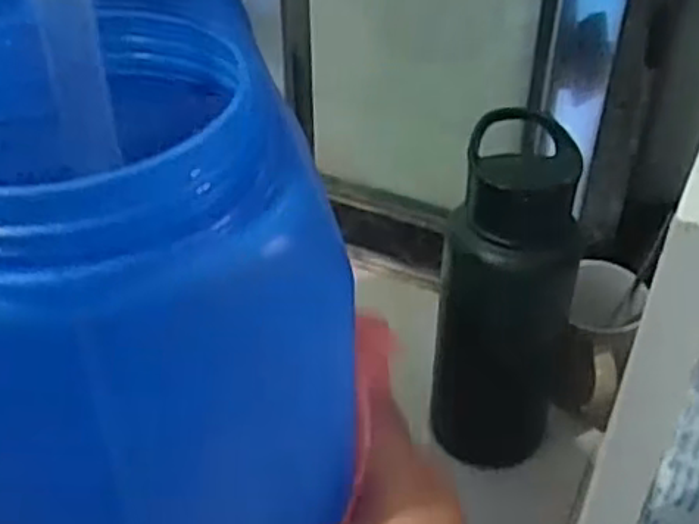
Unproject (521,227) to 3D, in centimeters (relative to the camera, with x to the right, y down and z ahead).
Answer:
(10.5, -2.1, 53.6)

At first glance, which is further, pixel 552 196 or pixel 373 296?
pixel 373 296

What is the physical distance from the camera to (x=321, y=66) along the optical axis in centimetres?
72.7

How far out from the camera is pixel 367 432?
37.0cm

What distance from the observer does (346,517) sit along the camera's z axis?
36.3cm

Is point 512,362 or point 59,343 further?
point 512,362

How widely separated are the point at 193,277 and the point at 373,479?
0.15 m

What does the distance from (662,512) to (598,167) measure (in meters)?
0.27

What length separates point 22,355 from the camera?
0.26 m

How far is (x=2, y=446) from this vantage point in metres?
0.28

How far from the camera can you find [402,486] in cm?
36.0

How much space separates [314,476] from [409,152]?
427 millimetres

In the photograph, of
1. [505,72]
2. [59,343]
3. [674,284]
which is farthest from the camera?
[505,72]

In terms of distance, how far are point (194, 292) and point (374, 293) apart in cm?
52.4

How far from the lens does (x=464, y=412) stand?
2.020 ft

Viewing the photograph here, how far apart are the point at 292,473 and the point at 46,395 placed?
10.8 cm

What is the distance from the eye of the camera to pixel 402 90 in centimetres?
71.6

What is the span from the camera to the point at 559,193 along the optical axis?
536 millimetres

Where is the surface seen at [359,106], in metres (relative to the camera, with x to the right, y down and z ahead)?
(0.009, -0.128, 0.732)

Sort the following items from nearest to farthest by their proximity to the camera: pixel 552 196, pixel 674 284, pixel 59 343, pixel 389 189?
pixel 59 343, pixel 674 284, pixel 552 196, pixel 389 189

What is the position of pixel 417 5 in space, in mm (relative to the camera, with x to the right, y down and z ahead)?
(53, -199, 684)

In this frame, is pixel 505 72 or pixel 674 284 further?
pixel 505 72

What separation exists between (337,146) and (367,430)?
1.358ft
